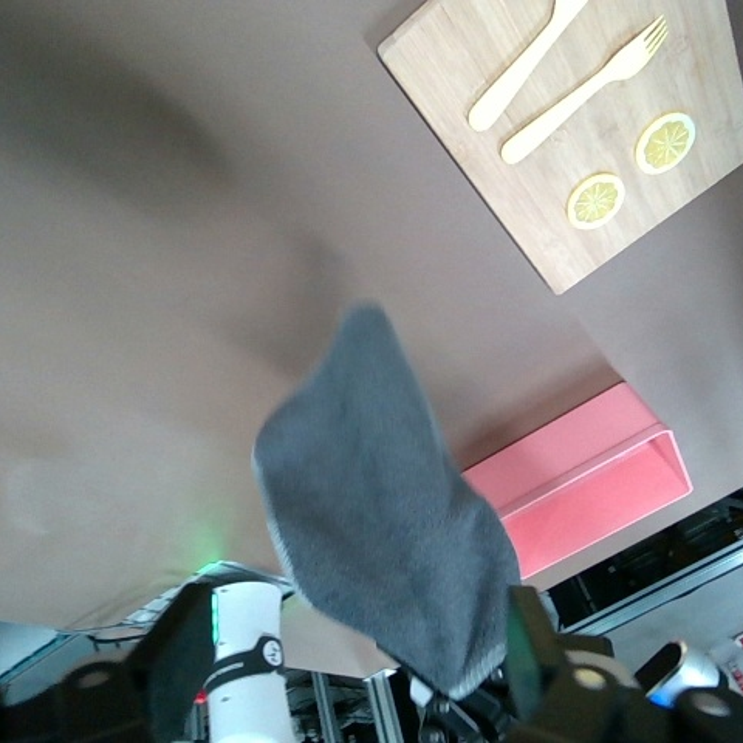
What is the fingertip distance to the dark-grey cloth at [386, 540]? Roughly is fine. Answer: 115 millimetres
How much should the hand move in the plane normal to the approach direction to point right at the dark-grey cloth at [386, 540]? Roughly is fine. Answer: right: 4 millimetres, then down: 23 millimetres
